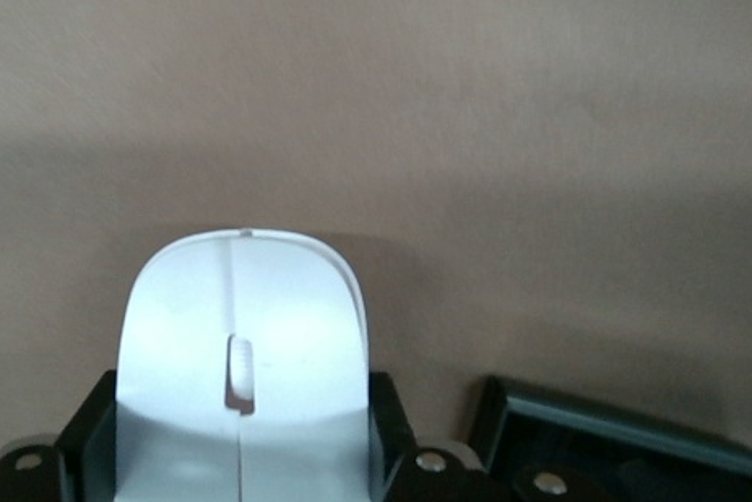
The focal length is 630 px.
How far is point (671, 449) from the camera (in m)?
0.157
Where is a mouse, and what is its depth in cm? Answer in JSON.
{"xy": [242, 431], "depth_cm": 13.1}
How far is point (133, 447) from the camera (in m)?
0.132
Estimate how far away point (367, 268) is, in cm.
17.1
